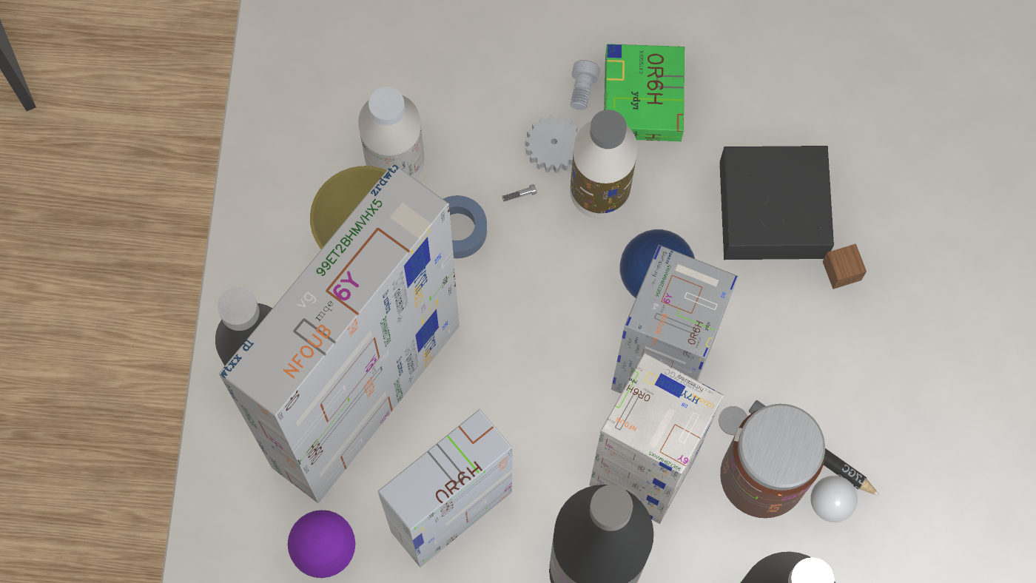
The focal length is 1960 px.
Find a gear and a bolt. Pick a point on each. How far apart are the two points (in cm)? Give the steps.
Gear: pixel (545, 140), depth ~ 177.4 cm
Bolt: pixel (583, 82), depth ~ 178.2 cm
Gap across the image ~ 6.4 cm
Depth gap = 178.2 - 177.4 = 0.8 cm
Distance = sqrt(gap across the image**2 + depth gap**2) = sqrt(6.4**2 + 0.8**2) = 6.4 cm
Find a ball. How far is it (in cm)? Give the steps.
Position in the image: (834, 499)
Edges: (810, 499), (857, 499)
Size in the image = 857 - 810 = 47 px
Real size ~ 3.9 cm
Distance from the camera = focal length * real size / size in the image = 1960 * 3.9 / 47 = 162.6 cm
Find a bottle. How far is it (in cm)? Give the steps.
Position in the image: (603, 165)
Edges: (572, 159), (633, 168)
Size in the image = sqrt((633 - 572)**2 + (168 - 159)**2) = 62 px
Real size ~ 5.2 cm
Distance from the camera = focal length * real size / size in the image = 1960 * 5.2 / 62 = 164.4 cm
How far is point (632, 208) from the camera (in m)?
1.77
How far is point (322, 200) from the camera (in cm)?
167.2
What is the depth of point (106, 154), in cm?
262.8
